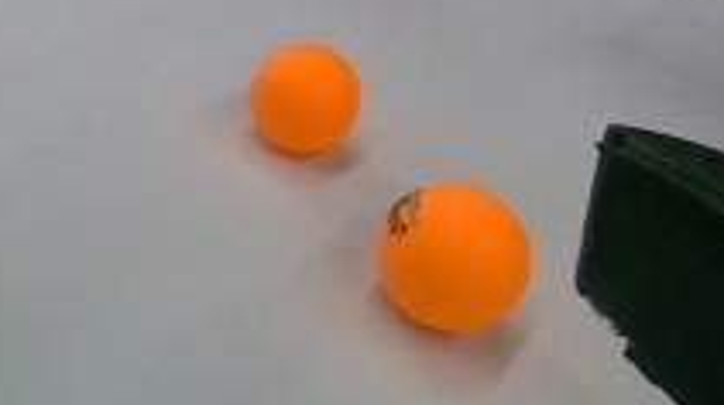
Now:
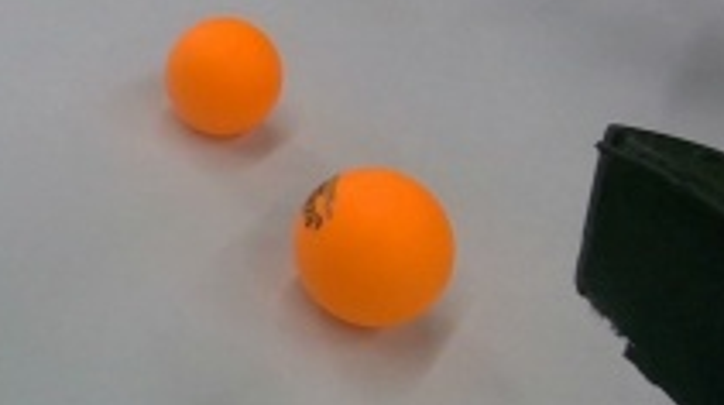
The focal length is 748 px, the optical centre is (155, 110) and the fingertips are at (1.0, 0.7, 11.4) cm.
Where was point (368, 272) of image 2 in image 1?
[451, 276]
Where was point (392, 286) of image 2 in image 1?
[472, 292]
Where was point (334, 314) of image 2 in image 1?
[414, 317]
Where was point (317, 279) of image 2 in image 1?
[399, 284]
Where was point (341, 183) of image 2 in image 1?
[424, 194]
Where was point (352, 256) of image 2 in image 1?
[434, 263]
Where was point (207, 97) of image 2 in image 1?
[289, 116]
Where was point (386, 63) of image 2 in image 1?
[456, 92]
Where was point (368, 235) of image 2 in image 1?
[451, 243]
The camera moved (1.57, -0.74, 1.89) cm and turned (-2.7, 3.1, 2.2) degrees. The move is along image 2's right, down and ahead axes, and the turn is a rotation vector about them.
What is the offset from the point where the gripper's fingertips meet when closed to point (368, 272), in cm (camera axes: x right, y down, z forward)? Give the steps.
Match in image 1: (451, 276)
Lens distortion: small
Without the rotation = (451, 276) rotated by (2.7, -3.1, -2.2) degrees = (408, 226)
Disparity in y = 226 - 272 = -46 px
Pixels from centre = 226 - 110 = 116 px
Depth = (focal length * move down - pixels from centre * move ahead) / disparity = (748 * (-0.74) - 116 * 1.89) / (-46) = (-553.52 - 219.24) / (-46) = -772.76 / (-46) = 16.8 cm
Right of the camera = (x - centre x) * depth / focal length = (368 - 155) * 16.8 / 748 = 4.8 cm
Down from the camera = (y - centre y) * depth / focal length = (272 - 110) * 16.8 / 748 = 3.6 cm
From the fingertips = (right, down, depth) - fingertips = (4.8, 3.6, 16.8) - (1.0, 0.7, 11.4) = (3.8, 2.9, 5.4) cm
Is that point where the fingertips would close? no
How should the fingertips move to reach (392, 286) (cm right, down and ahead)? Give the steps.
Match in image 1: (472, 292)
Lens distortion: small
Without the rotation = (472, 292) rotated by (2.7, -3.1, -2.2) degrees = (428, 241)
Disparity in y = 241 - 286 = -45 px
Pixels from centre = 241 - 110 = 131 px
Depth = (focal length * move down - pixels from centre * move ahead) / disparity = (748 * (-0.74) - 131 * 1.89) / (-45) = (-553.52 - 247.59) / (-45) = -801.11 / (-45) = 17.8 cm
Right of the camera = (x - centre x) * depth / focal length = (392 - 155) * 17.8 / 748 = 5.6 cm
Down from the camera = (y - centre y) * depth / focal length = (286 - 110) * 17.8 / 748 = 4.2 cm
From the fingertips = (right, down, depth) - fingertips = (5.6, 4.2, 17.8) - (1.0, 0.7, 11.4) = (4.6, 3.5, 6.4) cm
Is that point where the fingertips would close? no
